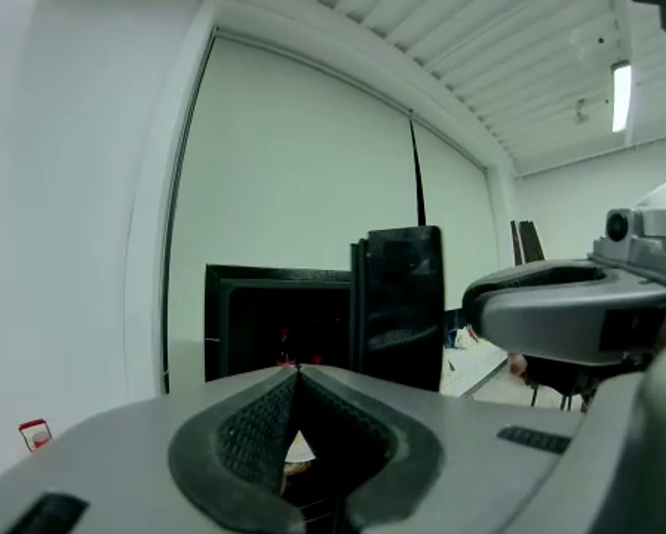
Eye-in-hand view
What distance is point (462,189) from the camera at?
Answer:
Around 226 cm
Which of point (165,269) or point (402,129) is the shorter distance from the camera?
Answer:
Point (165,269)
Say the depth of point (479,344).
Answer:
Around 216 cm
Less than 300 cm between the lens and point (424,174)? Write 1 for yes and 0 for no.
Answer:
1
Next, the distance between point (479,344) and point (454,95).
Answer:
Around 261 cm
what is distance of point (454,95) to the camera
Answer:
Around 191 cm
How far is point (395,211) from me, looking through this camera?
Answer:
Around 159 cm
